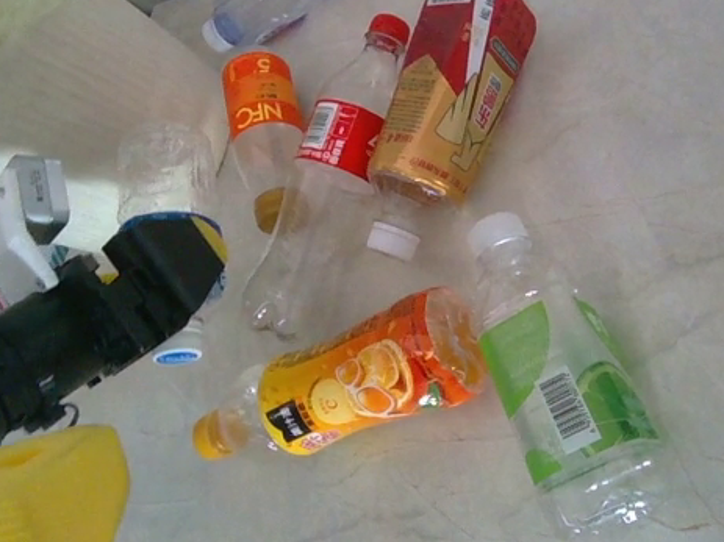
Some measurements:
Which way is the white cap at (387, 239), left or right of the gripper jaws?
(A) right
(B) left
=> B
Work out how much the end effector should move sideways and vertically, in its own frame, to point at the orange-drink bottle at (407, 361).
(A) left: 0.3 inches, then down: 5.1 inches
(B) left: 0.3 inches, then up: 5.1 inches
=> A
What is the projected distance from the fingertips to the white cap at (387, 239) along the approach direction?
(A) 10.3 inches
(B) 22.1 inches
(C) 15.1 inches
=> A
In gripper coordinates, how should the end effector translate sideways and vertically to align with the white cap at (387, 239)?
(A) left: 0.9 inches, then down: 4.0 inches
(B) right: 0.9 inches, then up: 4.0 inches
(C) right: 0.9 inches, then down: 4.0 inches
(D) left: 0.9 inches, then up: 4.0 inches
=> A
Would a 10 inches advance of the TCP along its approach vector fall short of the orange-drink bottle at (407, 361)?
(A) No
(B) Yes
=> A
